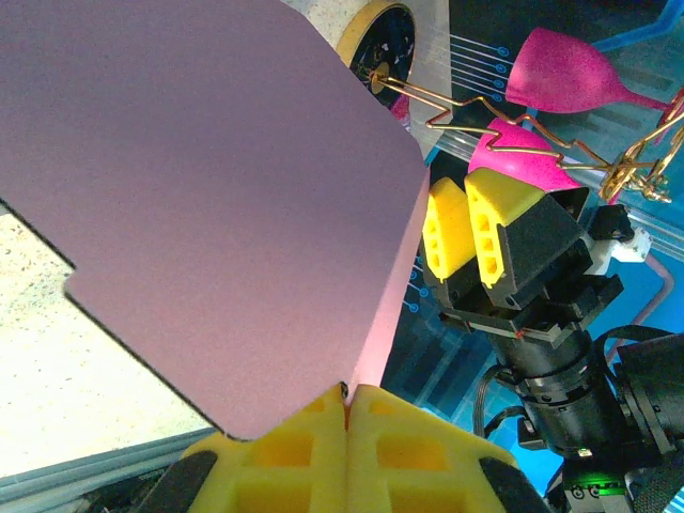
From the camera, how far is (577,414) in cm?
25.9

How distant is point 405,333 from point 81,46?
806 millimetres

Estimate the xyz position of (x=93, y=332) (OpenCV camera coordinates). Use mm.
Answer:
(-211, 65, 350)

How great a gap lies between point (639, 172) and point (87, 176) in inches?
17.31

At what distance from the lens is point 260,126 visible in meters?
0.10

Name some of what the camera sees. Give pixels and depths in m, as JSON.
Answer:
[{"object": "big pink panel", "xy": [214, 204], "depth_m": 0.080}]

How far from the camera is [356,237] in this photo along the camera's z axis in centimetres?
11.0

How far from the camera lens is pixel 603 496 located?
249 millimetres

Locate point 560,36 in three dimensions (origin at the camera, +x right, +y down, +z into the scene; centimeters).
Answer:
(24.2, -24.2, 45.6)

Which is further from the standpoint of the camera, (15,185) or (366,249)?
(366,249)

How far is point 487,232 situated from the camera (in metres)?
0.23

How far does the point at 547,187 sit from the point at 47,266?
1.709ft

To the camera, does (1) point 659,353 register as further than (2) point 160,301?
Yes

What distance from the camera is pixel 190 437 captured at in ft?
1.99

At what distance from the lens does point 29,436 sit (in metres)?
0.35

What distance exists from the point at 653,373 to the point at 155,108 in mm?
292

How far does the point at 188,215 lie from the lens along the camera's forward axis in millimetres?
74

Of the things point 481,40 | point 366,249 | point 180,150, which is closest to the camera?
point 180,150
